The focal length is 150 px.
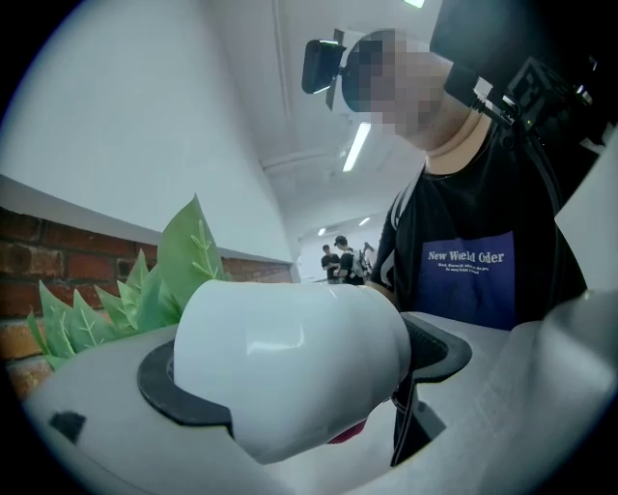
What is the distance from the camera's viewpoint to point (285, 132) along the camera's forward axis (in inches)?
69.96

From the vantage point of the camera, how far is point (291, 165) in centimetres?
209.7

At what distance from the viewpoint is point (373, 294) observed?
0.09m

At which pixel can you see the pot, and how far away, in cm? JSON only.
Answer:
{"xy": [290, 357], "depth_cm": 5.4}

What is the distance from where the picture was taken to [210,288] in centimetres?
7.3

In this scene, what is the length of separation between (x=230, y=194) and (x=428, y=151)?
81.5 centimetres

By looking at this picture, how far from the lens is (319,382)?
0.05 metres

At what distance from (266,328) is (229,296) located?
2.8 centimetres

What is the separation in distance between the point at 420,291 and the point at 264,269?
4.617 ft

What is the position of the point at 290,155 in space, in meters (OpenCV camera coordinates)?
(-0.362, -1.328, 1.893)

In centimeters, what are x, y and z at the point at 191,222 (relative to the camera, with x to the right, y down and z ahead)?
(-9.7, -1.9, 9.5)

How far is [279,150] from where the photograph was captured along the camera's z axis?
2.09 metres

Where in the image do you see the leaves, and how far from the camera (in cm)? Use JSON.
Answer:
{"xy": [183, 260], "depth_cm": 8.1}

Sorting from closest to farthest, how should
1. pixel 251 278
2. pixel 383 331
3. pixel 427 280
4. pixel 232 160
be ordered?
pixel 383 331 → pixel 427 280 → pixel 232 160 → pixel 251 278

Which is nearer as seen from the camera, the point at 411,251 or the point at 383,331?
the point at 383,331

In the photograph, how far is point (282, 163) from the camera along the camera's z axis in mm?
2011

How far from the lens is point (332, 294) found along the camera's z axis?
8.0cm

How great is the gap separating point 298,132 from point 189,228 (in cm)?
241.8

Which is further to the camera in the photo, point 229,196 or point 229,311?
point 229,196
